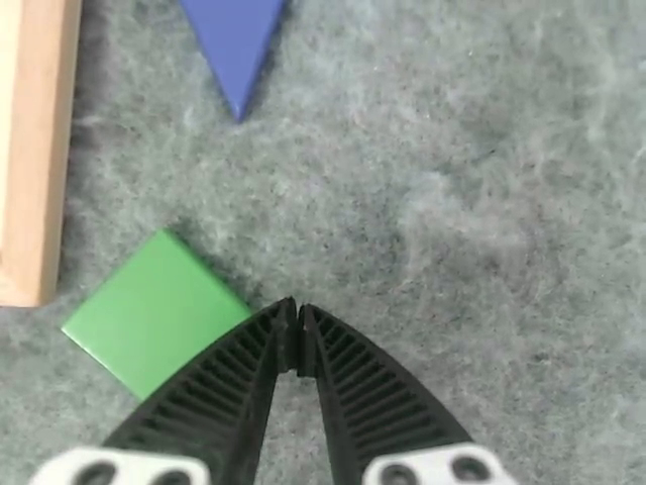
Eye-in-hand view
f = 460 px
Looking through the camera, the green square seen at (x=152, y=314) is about 114 mm away.
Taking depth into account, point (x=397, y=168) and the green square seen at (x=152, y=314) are 76 mm apart.
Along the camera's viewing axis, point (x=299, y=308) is 127 mm out.
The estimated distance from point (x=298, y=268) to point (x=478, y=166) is 60 mm.
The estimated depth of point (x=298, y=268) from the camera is 129 mm.
